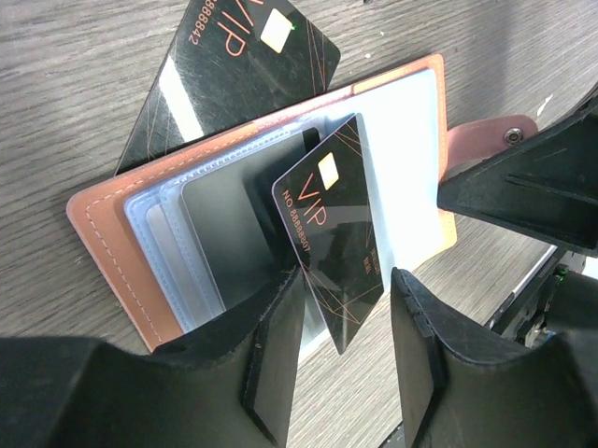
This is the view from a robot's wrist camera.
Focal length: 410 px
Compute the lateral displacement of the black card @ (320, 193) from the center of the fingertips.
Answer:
0.8 cm to the left
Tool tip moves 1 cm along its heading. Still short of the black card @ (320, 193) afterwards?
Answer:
Yes
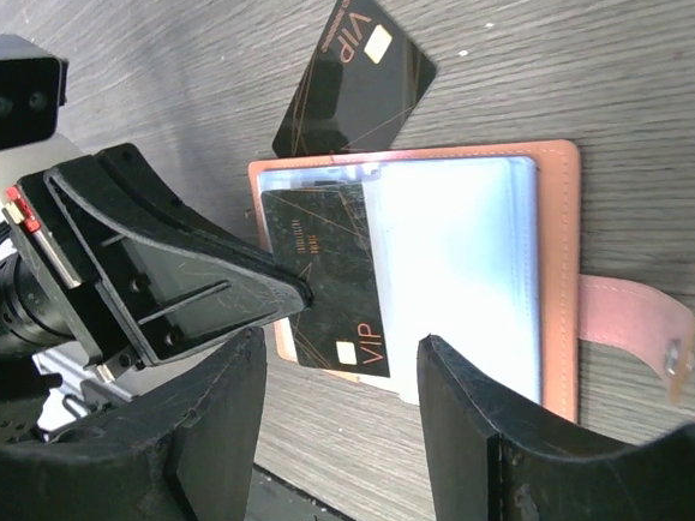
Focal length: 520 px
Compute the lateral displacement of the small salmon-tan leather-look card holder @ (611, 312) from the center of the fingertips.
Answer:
8.3 cm to the right
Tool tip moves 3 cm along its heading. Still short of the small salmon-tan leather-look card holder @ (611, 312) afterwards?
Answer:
No
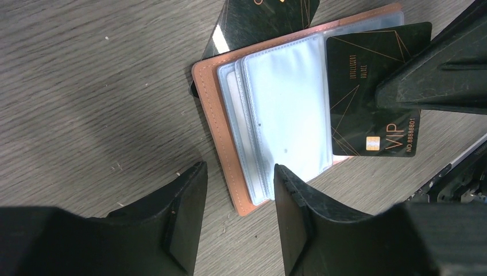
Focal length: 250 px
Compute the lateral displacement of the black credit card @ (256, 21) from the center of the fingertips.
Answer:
1.1 cm to the right
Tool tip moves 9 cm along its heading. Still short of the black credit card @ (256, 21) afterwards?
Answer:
No
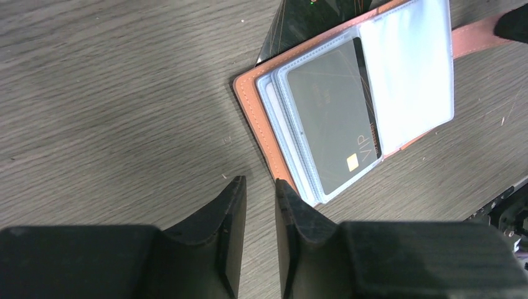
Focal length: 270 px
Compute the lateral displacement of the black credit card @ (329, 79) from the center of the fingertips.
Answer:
4.1 cm to the right
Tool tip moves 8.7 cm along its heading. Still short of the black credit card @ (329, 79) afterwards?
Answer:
No
